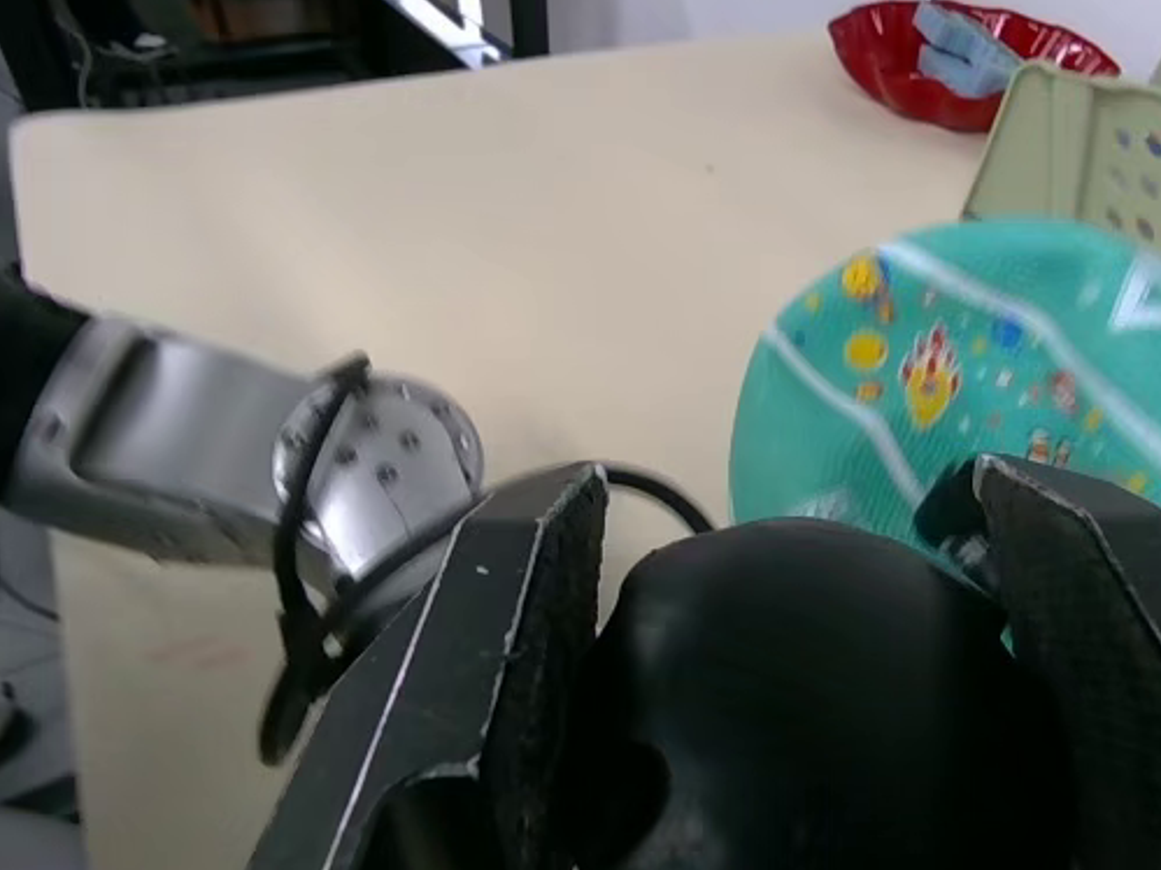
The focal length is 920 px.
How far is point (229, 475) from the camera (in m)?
0.251
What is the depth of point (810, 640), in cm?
7.6
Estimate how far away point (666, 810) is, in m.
0.068
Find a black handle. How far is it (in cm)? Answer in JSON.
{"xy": [794, 743], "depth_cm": 6.9}
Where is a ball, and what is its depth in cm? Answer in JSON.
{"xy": [1055, 398], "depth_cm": 24.0}
